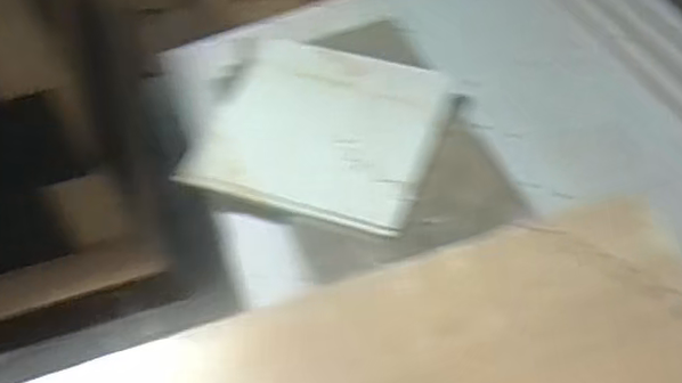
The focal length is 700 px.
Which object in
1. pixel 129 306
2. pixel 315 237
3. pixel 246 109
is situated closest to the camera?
pixel 315 237

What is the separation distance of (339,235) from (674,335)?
756 millimetres

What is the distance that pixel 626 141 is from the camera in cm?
144.5

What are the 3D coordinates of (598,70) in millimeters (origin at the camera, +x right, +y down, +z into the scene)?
(558, -263, 1518)

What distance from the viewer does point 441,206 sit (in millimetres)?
1285

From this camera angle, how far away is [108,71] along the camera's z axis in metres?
1.782

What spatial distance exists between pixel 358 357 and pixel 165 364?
6.95 inches

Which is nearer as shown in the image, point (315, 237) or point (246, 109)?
point (315, 237)

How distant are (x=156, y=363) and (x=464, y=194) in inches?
30.64

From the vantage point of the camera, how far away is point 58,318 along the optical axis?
1.581 m

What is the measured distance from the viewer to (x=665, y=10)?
1529 millimetres

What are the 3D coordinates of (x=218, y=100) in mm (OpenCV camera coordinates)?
(-266, -196, 1516)

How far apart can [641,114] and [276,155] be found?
2.476ft

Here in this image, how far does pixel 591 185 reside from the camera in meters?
1.410

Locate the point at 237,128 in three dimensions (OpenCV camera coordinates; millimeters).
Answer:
(-214, -131, 1449)

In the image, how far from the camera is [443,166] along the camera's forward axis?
4.299 ft

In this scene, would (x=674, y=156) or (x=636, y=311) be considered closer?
(x=636, y=311)

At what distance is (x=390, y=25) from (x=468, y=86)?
228 mm

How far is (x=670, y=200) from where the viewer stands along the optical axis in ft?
4.426

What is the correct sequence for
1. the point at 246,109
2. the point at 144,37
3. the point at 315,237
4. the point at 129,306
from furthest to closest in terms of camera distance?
the point at 144,37, the point at 129,306, the point at 246,109, the point at 315,237

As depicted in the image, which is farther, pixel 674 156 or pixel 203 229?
pixel 203 229

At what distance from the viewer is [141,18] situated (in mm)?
2369

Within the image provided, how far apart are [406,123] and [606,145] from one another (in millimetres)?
427
